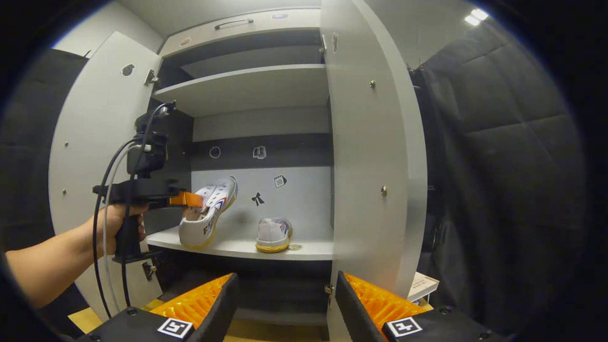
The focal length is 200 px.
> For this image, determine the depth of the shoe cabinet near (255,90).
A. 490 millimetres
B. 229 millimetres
A.
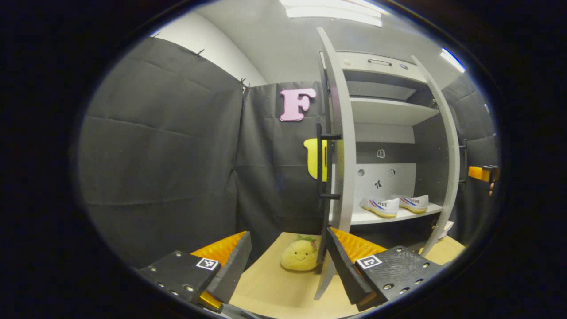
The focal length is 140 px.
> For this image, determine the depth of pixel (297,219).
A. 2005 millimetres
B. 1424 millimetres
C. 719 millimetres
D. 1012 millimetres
D.
